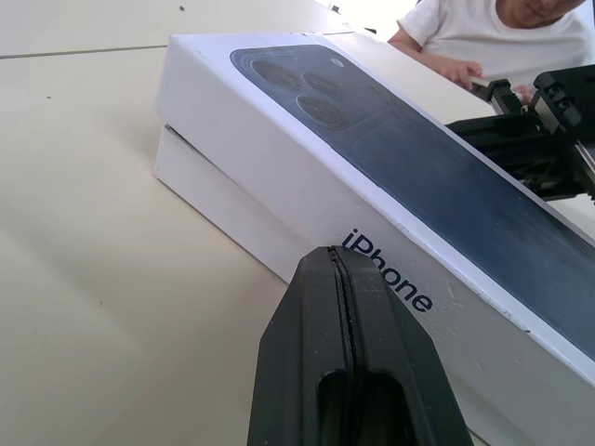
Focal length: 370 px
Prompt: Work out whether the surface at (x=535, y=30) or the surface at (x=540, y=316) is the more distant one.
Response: Between the surface at (x=535, y=30) and the surface at (x=540, y=316), the one lying at greater depth is the surface at (x=535, y=30).

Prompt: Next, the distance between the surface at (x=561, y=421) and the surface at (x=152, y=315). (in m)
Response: The vector from the surface at (x=561, y=421) to the surface at (x=152, y=315) has a length of 0.109 meters.

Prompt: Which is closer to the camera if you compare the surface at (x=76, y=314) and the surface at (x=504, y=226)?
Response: Of the surface at (x=76, y=314) and the surface at (x=504, y=226), the one in front from the camera's view is the surface at (x=76, y=314).

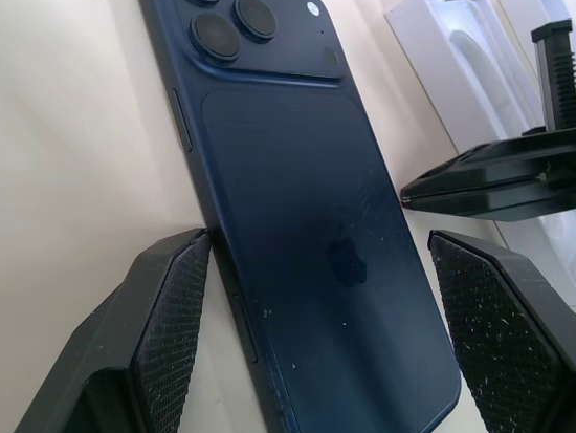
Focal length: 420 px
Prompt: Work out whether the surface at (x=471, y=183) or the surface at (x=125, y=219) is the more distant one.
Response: Between the surface at (x=471, y=183) and the surface at (x=125, y=219), the one lying at greater depth is the surface at (x=471, y=183).

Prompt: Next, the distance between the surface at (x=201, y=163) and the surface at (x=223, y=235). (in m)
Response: The vector from the surface at (x=201, y=163) to the surface at (x=223, y=235) has a length of 0.019 meters.

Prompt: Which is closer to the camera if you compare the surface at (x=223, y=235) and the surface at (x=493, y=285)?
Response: Of the surface at (x=223, y=235) and the surface at (x=493, y=285), the one in front from the camera's view is the surface at (x=493, y=285).

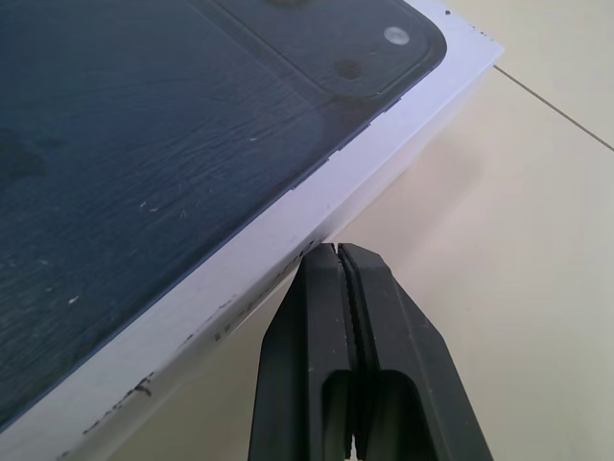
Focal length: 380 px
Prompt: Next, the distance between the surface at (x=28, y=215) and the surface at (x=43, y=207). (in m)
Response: The vector from the surface at (x=28, y=215) to the surface at (x=43, y=207) has a length of 0.003 meters.

